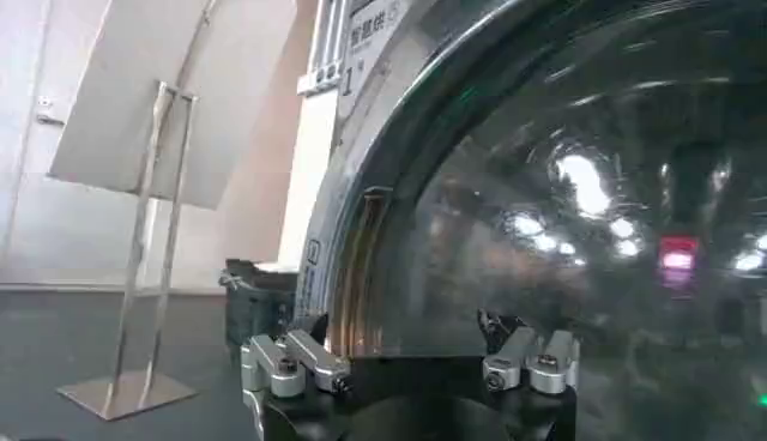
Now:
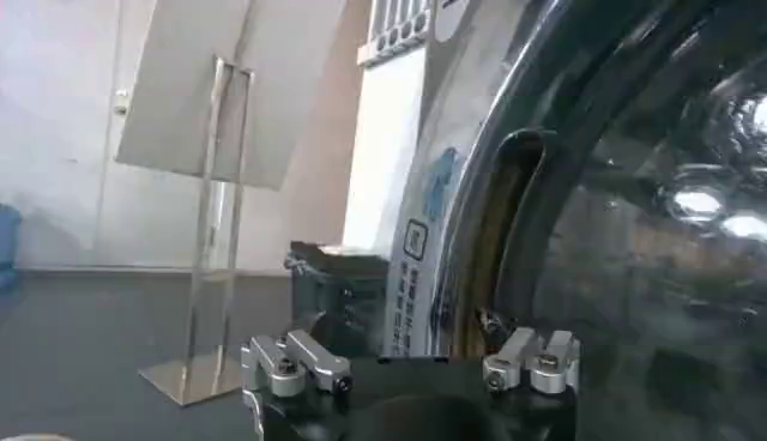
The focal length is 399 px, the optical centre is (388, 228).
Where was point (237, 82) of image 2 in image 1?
[179, 106]
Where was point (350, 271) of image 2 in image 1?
[284, 287]
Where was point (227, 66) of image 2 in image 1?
[169, 91]
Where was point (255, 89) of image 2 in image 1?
[197, 113]
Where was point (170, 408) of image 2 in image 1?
[95, 422]
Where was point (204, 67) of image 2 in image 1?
[145, 88]
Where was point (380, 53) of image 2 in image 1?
[318, 85]
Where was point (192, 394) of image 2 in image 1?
[118, 409]
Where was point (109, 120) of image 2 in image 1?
[28, 128]
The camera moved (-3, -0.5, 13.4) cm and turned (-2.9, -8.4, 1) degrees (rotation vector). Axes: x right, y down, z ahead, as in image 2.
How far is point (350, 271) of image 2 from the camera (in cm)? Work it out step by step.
Match in image 1: (284, 287)
Lens distortion: small
Without the rotation = (284, 287) rotated by (2.9, 8.4, -1) degrees = (346, 266)
Shift in y = 266 - 271 = -5 px, too small to triangulate
Estimated depth ~ 156.8 cm
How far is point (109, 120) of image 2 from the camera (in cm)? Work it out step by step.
Match in image 1: (28, 128)
Lens distortion: small
Without the rotation = (28, 128) rotated by (2.9, 8.4, -1) degrees = (117, 124)
Shift in x = 117 - 109 = 8 px, too small to triangulate
Estimated depth ~ 280.6 cm
